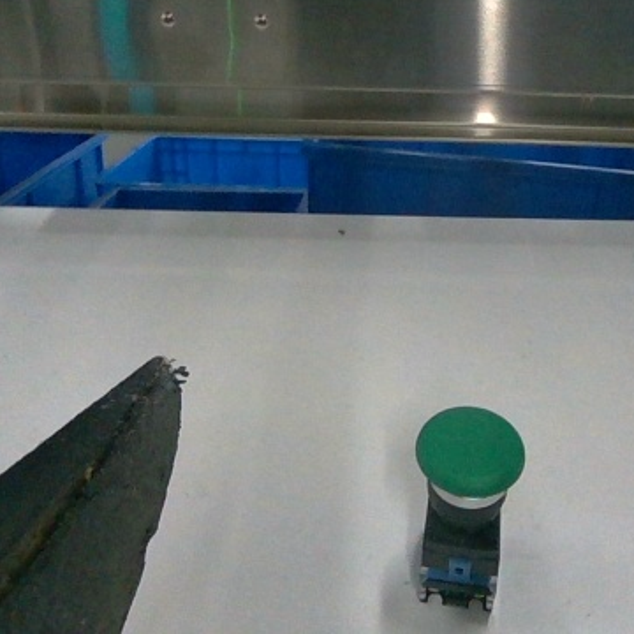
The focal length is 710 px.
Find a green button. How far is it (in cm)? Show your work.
Location: (469, 449)
Edges: (416, 452), (523, 452)
Size in pixels = 523 - 416 = 107 px
Physical size ~ 3.7 cm
Distance from the camera = focal length * physical size / size in pixels = 710 * 3.7 / 107 = 24.6 cm
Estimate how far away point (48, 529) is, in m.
0.07
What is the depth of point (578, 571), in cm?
28.5
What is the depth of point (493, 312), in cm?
43.4
